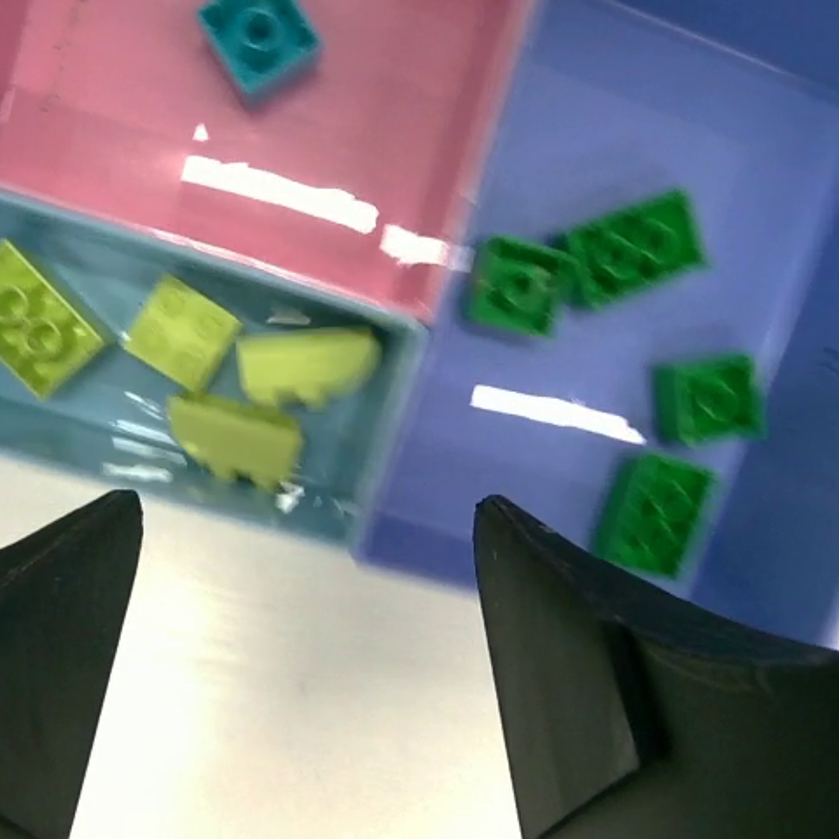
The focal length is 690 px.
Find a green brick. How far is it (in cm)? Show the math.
Position in the image: (708, 397)
Edge pixels: (704, 359), (713, 438)
Apparent span = √((713 - 704)² + (438 - 359)²) = 80 px
Real span ≈ 3.2 cm
Distance from the camera = focal length · real span / apparent span = 690 · 3.2 / 80 = 27.6 cm
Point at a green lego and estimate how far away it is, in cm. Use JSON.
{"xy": [44, 336], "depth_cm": 24.4}
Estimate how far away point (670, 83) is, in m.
0.262
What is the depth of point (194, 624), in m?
0.284
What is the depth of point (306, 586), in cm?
28.5
